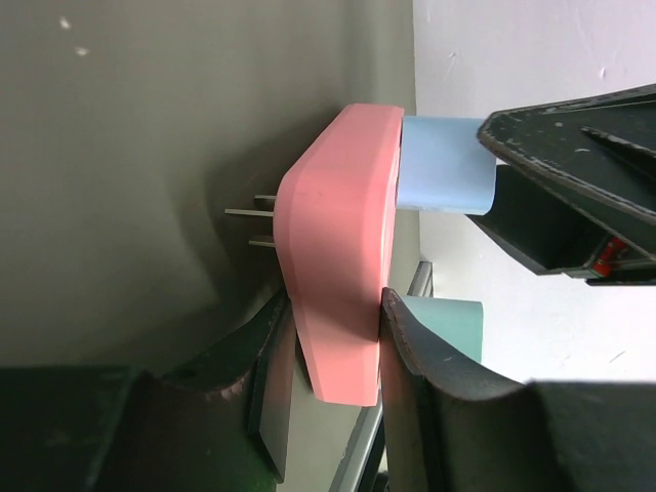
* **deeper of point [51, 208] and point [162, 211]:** Point [162, 211].
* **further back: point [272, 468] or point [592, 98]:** Point [592, 98].
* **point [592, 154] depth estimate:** 0.143m.
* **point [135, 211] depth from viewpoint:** 0.096m.
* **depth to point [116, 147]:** 0.090m.
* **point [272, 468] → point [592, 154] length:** 0.147m.
